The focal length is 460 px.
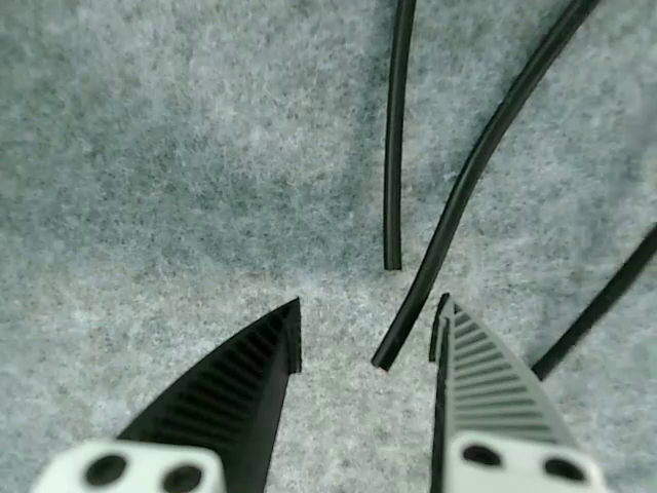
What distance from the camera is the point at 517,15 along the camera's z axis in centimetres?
11.4

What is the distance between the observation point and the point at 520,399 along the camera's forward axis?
0.087m

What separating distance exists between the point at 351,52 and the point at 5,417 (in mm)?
163

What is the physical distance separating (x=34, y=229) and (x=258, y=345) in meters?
0.079

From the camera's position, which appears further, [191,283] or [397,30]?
[191,283]

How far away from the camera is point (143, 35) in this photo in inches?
4.66

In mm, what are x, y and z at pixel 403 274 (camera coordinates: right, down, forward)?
(23, 8, 136)

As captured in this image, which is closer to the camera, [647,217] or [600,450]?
[647,217]

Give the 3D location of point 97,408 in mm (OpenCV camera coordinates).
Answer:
(-77, 54, 155)

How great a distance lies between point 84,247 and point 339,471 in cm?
11.0

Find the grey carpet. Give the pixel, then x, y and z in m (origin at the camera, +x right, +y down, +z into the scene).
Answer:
(176,154), at (-0.042, -0.025, 0.128)

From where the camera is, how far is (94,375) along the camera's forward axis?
15.1cm

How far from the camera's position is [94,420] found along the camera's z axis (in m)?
0.157

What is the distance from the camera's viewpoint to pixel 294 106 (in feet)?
0.402

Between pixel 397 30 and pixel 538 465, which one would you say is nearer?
pixel 538 465

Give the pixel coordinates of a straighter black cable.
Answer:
[395, 144]

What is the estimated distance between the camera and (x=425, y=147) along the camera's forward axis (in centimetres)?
12.5

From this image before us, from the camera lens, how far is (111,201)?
0.435ft

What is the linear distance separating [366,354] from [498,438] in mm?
70

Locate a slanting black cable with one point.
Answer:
[477, 169]
